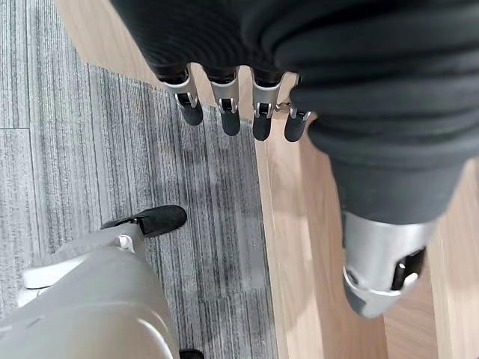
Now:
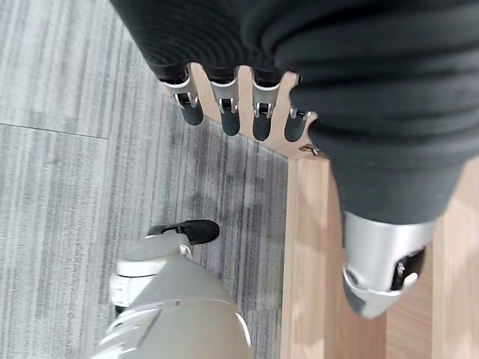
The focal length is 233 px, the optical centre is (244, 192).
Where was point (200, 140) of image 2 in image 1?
[145, 114]
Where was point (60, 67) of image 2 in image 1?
out of view
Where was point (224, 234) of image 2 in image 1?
[193, 217]
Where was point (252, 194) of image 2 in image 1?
[218, 169]
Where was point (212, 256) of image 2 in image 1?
[183, 244]
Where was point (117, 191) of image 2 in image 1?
[52, 189]
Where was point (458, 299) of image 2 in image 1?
[456, 237]
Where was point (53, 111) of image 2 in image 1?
out of view
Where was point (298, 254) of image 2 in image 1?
[277, 225]
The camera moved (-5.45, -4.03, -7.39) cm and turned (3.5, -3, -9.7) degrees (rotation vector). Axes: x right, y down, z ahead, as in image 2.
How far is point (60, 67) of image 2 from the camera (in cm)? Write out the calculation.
Same point in image 1: out of view, so can't triangulate
Depth by eye: about 57.7 cm
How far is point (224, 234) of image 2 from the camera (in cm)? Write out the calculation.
Same point in image 1: (193, 217)
Lens distortion: small
Without the rotation = (193, 217) rotated by (-3.5, 3, 9.7) degrees = (201, 223)
Shift in x = 201 - 224 = -23 px
Pixels from centre = 201 - 244 = -43 px
Depth = (focal length * move right - pixels from centre * move ahead) / shift = (233 * (-5.45) - (-43) * (-7.39)) / (-23) = (-1269.85 - 317.77) / (-23) = -1587.62 / (-23) = 69.0 cm
